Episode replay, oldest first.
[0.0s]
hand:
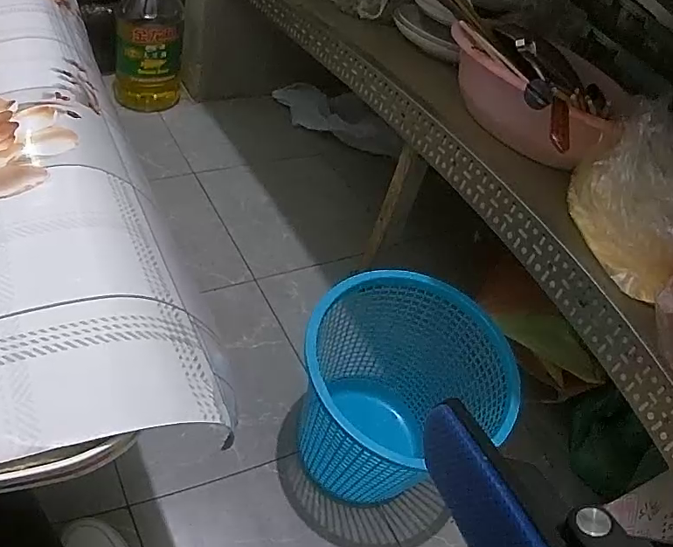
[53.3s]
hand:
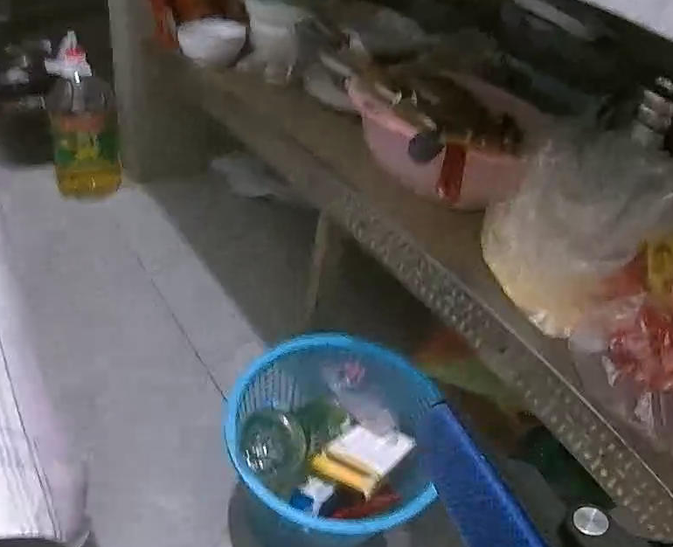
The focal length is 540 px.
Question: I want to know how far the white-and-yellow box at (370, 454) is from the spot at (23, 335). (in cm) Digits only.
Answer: 38.8

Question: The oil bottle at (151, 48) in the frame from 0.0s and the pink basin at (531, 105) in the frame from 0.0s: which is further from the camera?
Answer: oil bottle

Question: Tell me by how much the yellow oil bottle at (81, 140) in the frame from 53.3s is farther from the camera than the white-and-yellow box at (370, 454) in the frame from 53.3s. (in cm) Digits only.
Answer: 50.3

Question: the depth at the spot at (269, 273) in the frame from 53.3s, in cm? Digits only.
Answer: 105.2

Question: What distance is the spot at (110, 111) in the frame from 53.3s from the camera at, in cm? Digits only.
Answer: 109.9

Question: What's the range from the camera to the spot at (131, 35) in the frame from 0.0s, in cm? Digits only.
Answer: 101.4

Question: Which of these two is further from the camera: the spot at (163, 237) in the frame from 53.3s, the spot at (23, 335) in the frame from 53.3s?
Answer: spot at (163, 237) in the frame from 53.3s

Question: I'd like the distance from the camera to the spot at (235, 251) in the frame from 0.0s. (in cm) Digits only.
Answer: 91.0

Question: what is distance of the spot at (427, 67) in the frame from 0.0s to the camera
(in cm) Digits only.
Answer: 73.8

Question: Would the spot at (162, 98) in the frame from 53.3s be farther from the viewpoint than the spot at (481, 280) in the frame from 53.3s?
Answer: yep

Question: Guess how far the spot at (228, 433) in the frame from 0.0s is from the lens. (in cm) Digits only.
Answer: 20.6

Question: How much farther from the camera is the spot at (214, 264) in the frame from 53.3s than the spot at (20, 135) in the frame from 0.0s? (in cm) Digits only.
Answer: 79.2

